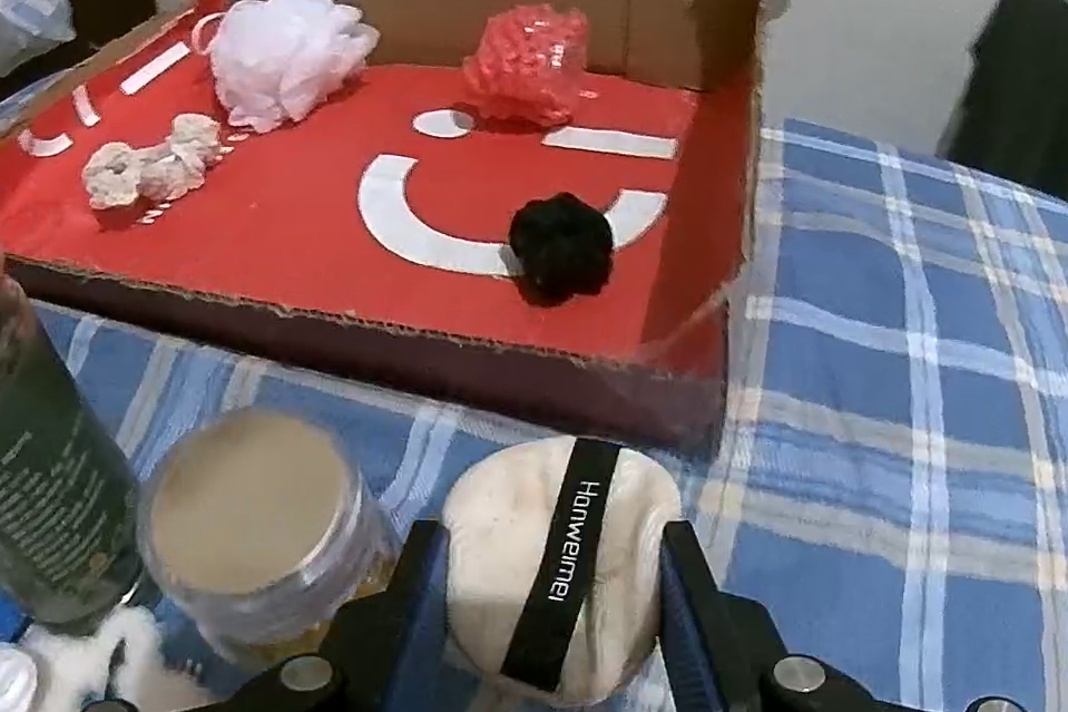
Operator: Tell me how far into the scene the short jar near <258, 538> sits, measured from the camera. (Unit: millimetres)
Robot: Somewhere near 96 mm.
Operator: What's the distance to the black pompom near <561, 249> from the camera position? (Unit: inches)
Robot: It's 9.0 in away.
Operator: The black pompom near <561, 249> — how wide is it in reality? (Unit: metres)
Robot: Around 0.039 m across.
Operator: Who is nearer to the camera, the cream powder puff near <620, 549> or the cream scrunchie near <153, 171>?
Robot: The cream powder puff is closer.
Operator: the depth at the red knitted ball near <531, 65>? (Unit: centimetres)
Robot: About 30.5 cm.
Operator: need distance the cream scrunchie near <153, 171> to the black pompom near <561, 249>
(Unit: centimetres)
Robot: Close to 21.1 cm.
